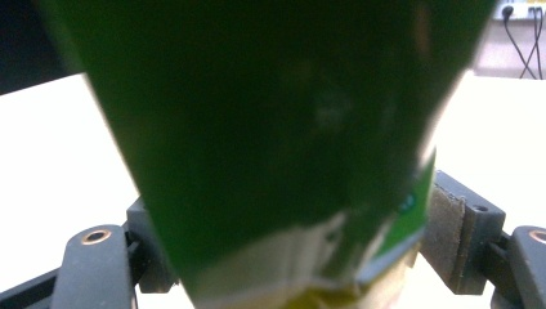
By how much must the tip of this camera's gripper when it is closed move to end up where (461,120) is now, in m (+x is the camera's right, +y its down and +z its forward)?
(0.181, -0.043, 0.164)

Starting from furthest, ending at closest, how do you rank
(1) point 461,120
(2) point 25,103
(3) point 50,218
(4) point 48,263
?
(2) point 25,103 → (1) point 461,120 → (3) point 50,218 → (4) point 48,263

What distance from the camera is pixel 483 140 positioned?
243 millimetres

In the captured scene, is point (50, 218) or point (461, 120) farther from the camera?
point (461, 120)

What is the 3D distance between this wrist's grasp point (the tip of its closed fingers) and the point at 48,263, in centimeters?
16.2

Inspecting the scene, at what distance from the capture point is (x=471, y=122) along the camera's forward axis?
0.890 ft

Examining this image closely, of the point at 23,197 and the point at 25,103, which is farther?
the point at 25,103

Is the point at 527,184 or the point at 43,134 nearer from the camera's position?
the point at 527,184

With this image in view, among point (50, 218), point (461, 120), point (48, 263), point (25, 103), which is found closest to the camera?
point (48, 263)

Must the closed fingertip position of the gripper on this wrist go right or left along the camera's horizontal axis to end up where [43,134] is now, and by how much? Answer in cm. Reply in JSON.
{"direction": "left", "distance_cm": 27.1}

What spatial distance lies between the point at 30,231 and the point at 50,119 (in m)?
0.221

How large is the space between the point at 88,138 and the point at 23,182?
76 millimetres

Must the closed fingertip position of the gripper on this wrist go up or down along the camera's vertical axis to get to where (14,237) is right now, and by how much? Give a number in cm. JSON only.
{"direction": "down", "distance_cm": 4.7}

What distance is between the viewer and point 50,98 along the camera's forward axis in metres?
0.413

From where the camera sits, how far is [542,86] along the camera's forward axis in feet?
1.095

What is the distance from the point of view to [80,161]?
0.262 m

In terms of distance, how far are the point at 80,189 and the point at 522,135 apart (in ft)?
1.251

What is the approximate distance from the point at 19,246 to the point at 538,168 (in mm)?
367

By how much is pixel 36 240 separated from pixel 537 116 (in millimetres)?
436

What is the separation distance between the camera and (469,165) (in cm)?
21.7

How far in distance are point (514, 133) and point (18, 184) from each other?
439mm

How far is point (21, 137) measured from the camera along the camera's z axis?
1.031 feet

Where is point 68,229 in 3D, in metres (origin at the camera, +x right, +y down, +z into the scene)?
(-0.137, 0.050, 0.188)

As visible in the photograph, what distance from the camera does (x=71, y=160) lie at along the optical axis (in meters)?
0.265

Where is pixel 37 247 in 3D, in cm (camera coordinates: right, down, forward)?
(-14.9, 5.9, 17.7)

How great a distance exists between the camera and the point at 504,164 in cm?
21.5

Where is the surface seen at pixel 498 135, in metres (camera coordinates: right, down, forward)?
(0.205, -0.018, 0.249)
